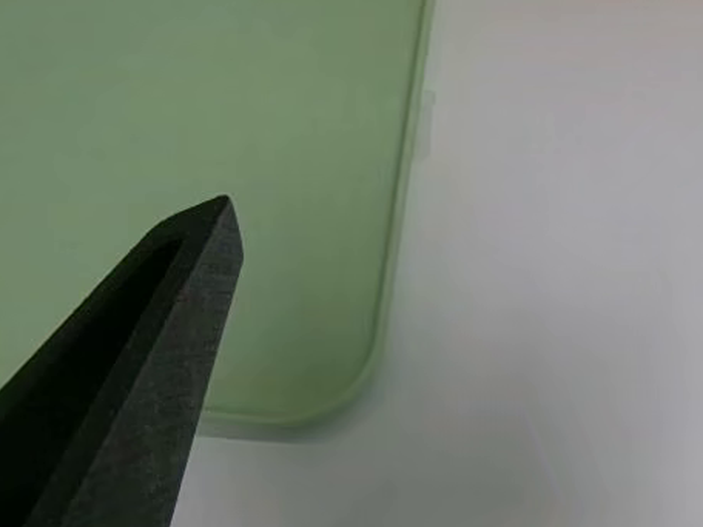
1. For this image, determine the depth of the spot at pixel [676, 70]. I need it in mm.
379 mm.
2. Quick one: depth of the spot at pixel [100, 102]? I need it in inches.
16.8 in.
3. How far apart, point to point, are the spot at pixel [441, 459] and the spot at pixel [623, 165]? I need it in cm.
12.9 cm.
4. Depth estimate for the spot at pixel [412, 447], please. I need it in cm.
34.4 cm.
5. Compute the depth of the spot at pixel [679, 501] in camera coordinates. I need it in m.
0.317 m.
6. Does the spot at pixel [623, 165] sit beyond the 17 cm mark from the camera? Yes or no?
Yes.
